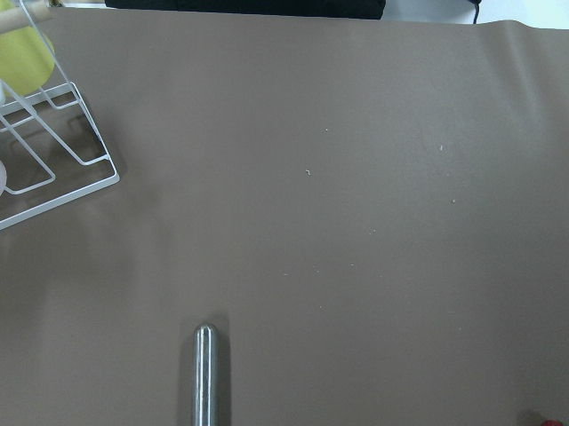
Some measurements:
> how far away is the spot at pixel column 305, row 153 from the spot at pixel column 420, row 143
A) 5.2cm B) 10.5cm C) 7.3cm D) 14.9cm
D) 14.9cm
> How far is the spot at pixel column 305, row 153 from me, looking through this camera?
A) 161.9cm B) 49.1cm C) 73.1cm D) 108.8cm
B) 49.1cm
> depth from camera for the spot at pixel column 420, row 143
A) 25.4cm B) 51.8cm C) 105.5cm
B) 51.8cm
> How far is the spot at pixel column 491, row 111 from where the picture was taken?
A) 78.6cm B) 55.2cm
B) 55.2cm
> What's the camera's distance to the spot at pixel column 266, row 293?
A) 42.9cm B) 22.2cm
A) 42.9cm
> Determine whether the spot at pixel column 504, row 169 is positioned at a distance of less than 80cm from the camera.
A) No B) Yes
B) Yes
